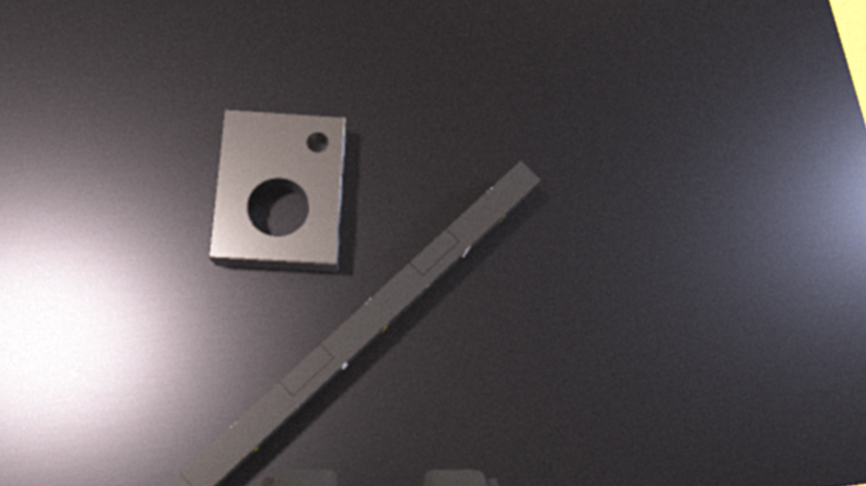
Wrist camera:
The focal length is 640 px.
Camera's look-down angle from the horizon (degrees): 72
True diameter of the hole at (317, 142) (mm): 9
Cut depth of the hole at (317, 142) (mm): 9
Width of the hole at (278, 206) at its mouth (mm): 24
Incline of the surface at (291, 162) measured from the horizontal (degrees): 0
